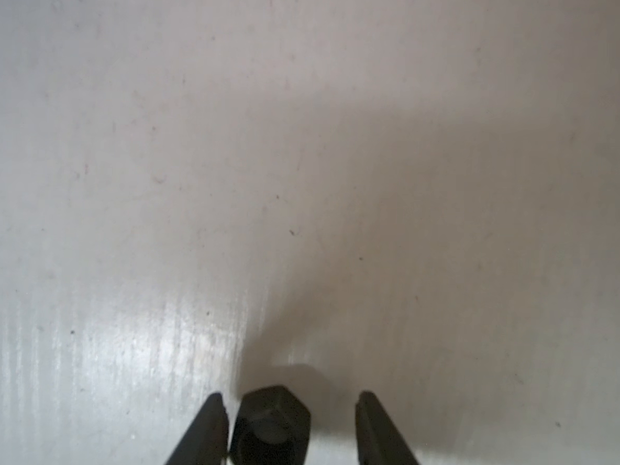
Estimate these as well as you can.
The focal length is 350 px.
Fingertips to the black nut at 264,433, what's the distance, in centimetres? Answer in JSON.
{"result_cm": 0.9}

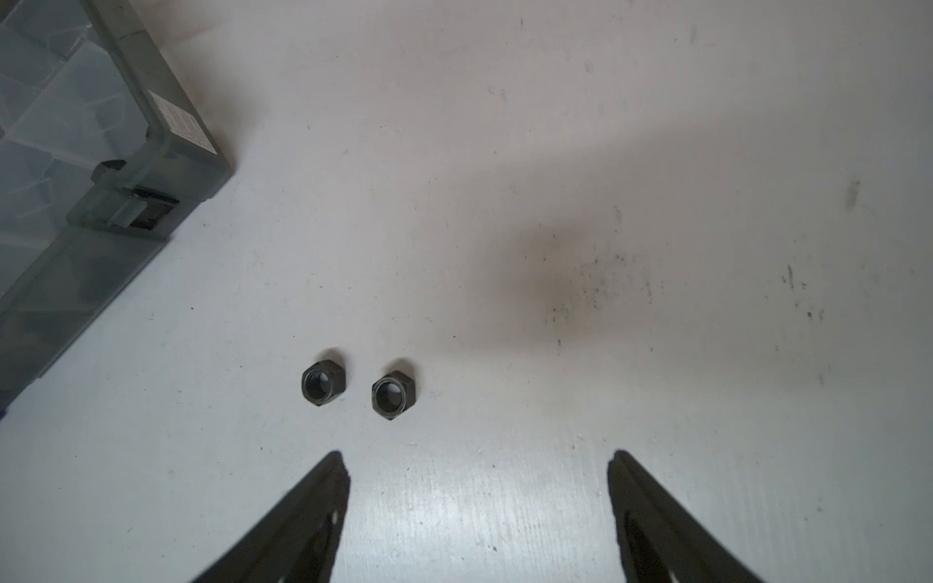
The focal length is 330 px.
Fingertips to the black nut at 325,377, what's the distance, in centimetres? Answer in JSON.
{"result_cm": 13.3}

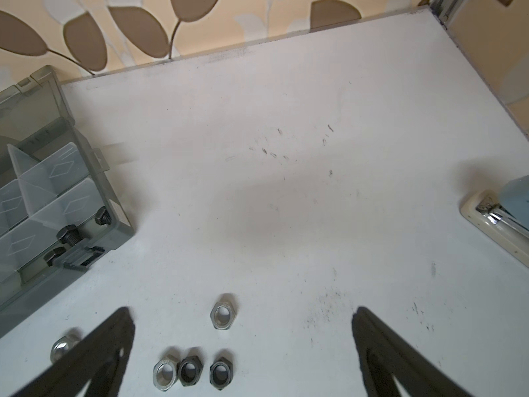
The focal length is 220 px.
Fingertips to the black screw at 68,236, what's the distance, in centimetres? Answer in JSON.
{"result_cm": 29.1}

